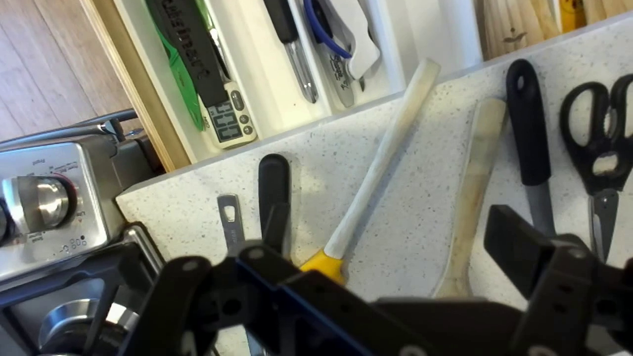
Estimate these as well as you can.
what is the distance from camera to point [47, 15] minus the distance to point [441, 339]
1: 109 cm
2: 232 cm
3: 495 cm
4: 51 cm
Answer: 1: 109 cm
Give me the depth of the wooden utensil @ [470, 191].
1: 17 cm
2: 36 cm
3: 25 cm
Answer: 2: 36 cm
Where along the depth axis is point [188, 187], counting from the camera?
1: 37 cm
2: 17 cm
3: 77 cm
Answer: 1: 37 cm
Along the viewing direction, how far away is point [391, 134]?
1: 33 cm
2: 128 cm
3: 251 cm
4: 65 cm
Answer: 1: 33 cm
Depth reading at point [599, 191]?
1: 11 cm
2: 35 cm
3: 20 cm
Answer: 2: 35 cm
